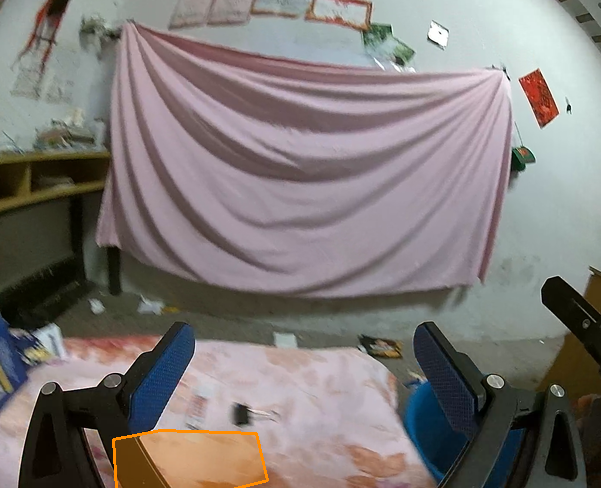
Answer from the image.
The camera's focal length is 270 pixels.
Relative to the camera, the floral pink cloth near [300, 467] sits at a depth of 16.9 cm.
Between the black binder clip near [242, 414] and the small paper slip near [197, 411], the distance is 4.7 cm.
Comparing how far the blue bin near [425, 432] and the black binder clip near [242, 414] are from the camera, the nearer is the black binder clip.
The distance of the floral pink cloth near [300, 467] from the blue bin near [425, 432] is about 37.9 cm.
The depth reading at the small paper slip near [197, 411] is 21.4 cm.
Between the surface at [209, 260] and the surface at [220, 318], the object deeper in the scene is the surface at [220, 318].
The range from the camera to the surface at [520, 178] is 103.1 cm.
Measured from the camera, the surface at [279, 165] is 96.9 cm away.
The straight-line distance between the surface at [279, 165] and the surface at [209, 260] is 46.0 cm.
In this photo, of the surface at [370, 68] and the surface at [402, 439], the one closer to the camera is the surface at [402, 439].
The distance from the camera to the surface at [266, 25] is 85.3 cm.
